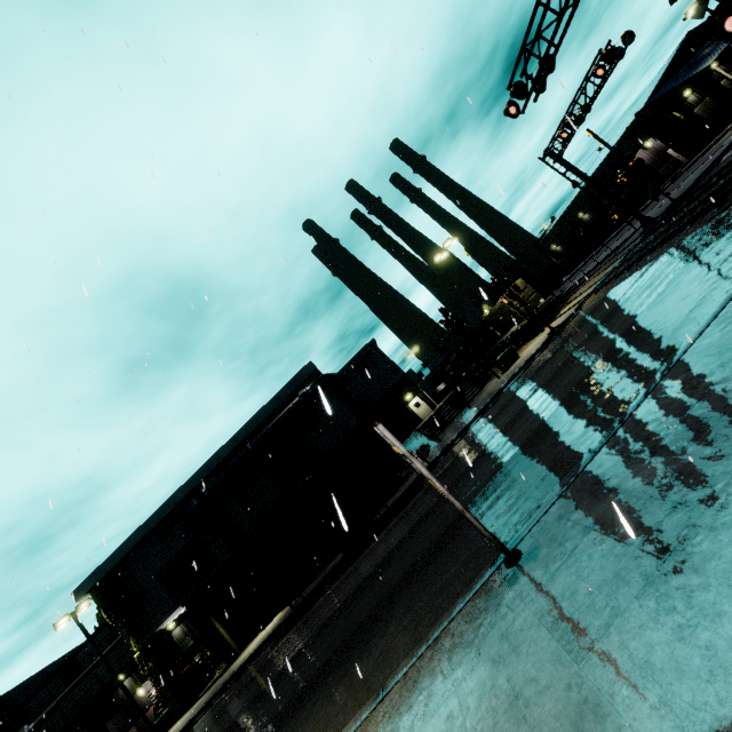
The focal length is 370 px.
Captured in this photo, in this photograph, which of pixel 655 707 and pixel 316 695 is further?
pixel 316 695

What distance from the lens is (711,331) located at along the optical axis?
6.04 m

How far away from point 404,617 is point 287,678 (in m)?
6.55

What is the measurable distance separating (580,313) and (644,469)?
19399 millimetres

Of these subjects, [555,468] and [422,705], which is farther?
[555,468]

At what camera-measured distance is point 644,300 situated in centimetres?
1215

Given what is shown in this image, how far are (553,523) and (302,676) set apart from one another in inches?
370

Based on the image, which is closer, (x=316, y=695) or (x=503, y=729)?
(x=503, y=729)

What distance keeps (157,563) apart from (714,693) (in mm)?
30723

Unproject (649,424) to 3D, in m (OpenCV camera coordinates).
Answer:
(4.14, 0.86, 5.36)

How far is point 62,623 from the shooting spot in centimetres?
2438

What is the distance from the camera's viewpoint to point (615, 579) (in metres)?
3.63

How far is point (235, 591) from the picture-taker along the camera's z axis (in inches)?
713

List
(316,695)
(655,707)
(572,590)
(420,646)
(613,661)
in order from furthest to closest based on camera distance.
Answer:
(316,695), (420,646), (572,590), (613,661), (655,707)

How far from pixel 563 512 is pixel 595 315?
14935 millimetres

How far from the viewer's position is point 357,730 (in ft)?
17.4

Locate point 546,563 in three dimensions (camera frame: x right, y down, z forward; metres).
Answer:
(2.35, 2.57, 4.77)

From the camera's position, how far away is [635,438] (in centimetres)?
537

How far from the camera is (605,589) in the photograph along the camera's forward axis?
3.64 m

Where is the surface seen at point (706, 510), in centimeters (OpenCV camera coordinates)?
(316, 134, 340)

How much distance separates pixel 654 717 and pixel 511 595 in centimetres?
247

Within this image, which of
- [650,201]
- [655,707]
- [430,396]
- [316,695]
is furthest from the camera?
[650,201]

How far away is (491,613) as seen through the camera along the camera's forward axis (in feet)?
16.0
